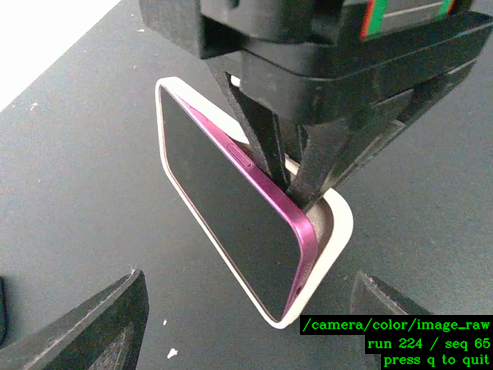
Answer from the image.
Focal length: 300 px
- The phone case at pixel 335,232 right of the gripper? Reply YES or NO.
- YES
